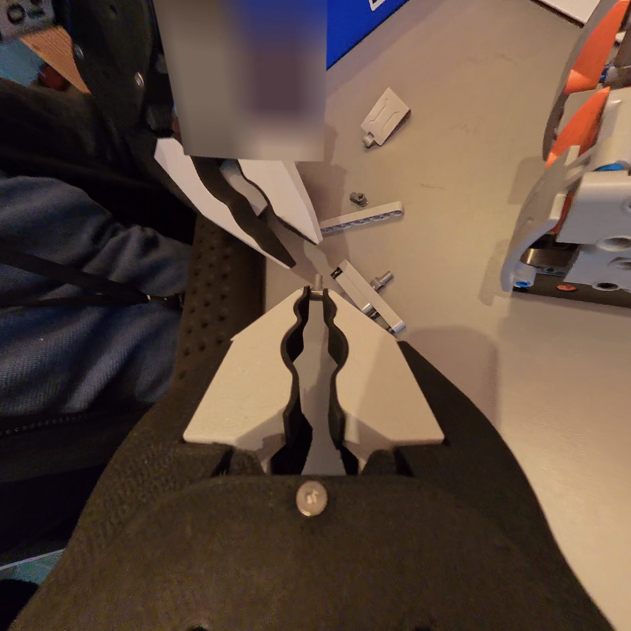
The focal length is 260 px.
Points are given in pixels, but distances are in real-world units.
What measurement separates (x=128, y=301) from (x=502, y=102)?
0.347 meters

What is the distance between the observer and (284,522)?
46 millimetres

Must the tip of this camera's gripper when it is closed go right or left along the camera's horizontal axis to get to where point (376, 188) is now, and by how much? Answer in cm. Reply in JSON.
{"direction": "right", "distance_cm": 5.0}

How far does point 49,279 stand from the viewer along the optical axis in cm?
22.5

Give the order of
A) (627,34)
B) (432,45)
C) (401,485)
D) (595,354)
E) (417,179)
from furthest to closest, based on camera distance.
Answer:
(432,45) → (417,179) → (595,354) → (627,34) → (401,485)

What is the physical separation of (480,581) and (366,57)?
403mm

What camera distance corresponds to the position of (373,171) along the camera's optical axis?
8.91 inches

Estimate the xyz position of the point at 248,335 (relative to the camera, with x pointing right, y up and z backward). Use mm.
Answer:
(-24, -7, -97)

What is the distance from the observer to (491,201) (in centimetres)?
16.8

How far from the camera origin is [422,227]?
186 millimetres

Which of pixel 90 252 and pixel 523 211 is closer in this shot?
pixel 523 211

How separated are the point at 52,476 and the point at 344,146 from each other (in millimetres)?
359

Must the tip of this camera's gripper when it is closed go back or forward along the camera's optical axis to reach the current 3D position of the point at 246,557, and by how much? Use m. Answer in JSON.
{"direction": "back", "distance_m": 0.110}

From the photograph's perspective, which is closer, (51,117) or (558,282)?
(558,282)

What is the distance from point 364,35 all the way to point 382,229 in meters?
0.266

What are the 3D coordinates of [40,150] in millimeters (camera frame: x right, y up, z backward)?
(-272, 163, -262)

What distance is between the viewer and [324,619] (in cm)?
3.7

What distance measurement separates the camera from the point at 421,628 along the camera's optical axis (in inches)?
1.44

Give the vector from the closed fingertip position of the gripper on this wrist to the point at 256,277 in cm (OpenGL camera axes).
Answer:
(-5.5, 2.0, -9.0)

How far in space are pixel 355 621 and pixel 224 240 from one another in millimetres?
276

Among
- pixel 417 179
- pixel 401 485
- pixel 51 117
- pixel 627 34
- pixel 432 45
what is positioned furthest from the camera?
pixel 51 117

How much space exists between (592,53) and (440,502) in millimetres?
134

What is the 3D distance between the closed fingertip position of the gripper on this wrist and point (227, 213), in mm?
68

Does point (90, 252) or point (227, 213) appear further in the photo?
point (90, 252)

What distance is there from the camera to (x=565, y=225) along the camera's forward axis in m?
0.071

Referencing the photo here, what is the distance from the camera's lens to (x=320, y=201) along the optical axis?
0.247 m

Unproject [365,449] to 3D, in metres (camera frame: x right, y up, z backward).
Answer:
(0.013, -0.035, -0.070)
